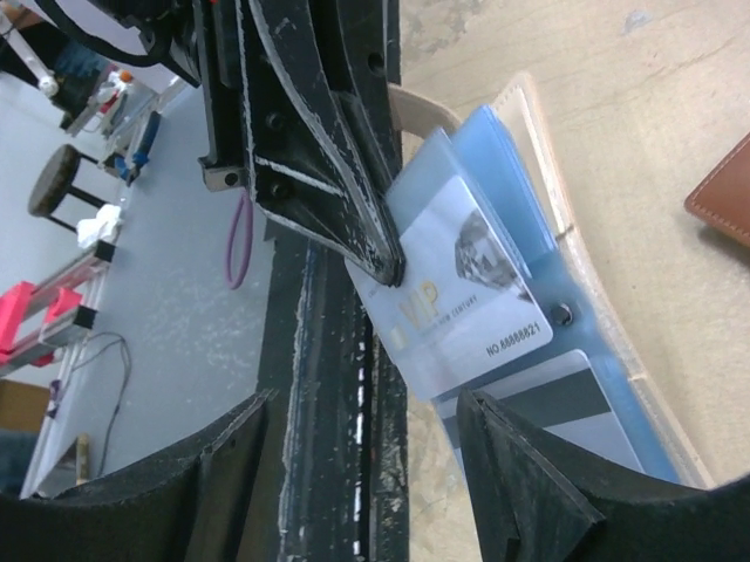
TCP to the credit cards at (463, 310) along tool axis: 2.3 cm
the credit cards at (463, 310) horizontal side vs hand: right
